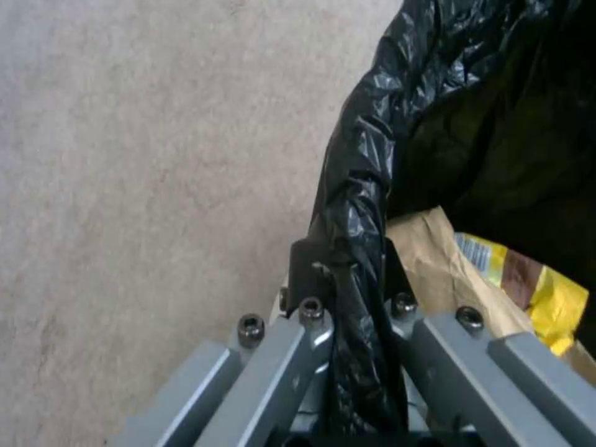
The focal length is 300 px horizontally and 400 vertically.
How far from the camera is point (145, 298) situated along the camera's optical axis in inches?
12.70

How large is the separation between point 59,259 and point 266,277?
0.229 m

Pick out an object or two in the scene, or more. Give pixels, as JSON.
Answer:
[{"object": "black liner", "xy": [359, 187]}, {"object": "brown bag", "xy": [429, 248]}]

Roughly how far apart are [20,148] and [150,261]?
204mm

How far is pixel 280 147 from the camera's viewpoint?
1.232 feet

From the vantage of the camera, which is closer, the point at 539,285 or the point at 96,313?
the point at 539,285

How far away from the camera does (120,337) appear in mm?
312

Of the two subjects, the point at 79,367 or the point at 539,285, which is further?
the point at 79,367

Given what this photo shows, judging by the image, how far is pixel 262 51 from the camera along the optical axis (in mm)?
415

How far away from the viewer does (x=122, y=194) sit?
35.3cm

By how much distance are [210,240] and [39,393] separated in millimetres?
200

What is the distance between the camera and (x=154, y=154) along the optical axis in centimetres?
36.7

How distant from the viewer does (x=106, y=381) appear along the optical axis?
302 mm

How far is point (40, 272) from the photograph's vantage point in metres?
0.327

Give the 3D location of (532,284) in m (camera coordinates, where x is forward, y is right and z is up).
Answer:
(0.231, 0.182, -0.034)

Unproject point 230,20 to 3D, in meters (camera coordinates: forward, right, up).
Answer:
(0.428, -0.094, 0.219)

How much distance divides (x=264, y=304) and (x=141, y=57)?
303mm

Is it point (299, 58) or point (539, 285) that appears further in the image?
point (299, 58)
